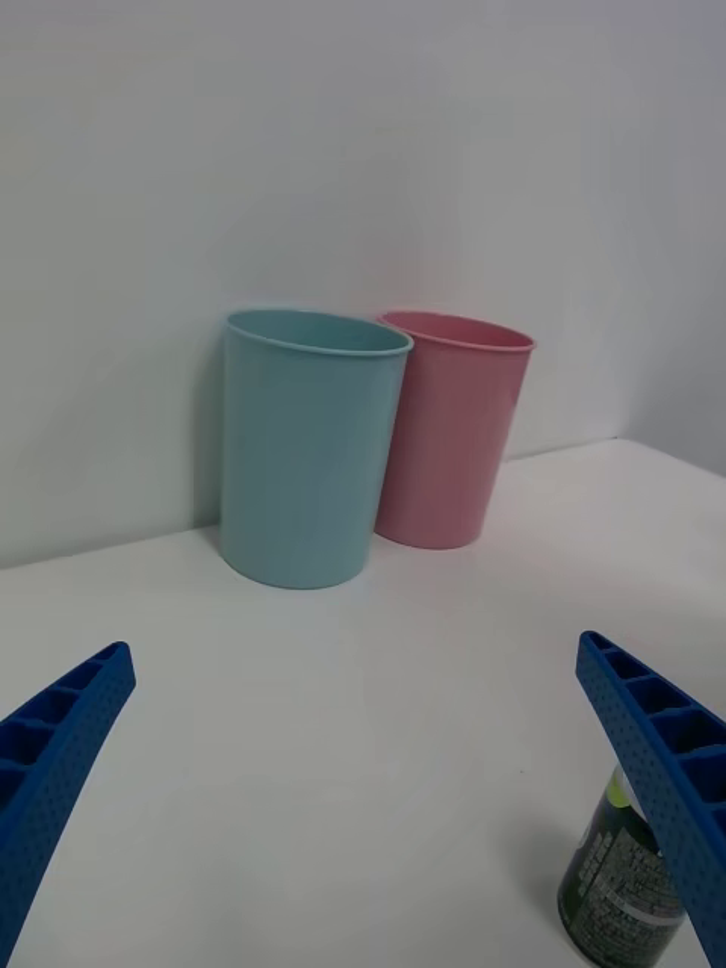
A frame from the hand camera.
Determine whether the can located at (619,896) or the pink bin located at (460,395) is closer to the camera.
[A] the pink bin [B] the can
B
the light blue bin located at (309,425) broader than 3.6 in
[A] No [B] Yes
B
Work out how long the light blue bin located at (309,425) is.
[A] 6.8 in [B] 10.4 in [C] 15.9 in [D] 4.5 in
B
